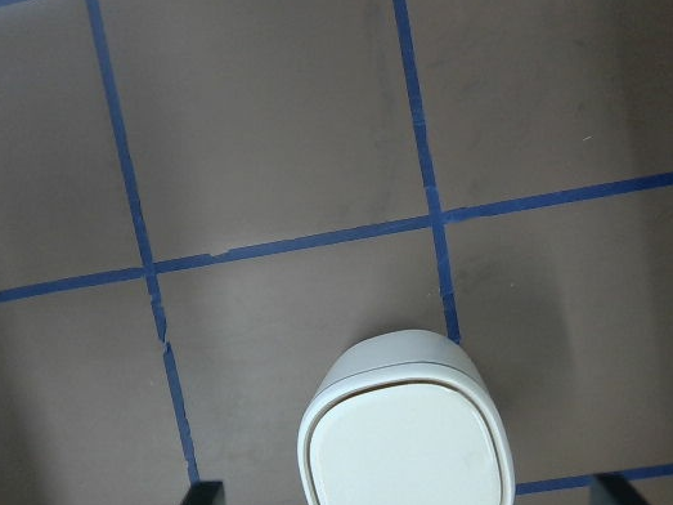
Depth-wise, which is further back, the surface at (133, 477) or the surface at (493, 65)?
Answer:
The surface at (133, 477).
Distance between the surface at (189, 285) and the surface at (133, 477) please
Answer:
7.2 inches.
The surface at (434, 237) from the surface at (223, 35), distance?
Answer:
9.1 inches.
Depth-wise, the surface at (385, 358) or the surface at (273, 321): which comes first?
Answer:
The surface at (385, 358).
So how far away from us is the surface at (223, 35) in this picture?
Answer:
18.7 inches.
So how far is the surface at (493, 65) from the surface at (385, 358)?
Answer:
9.5 inches.
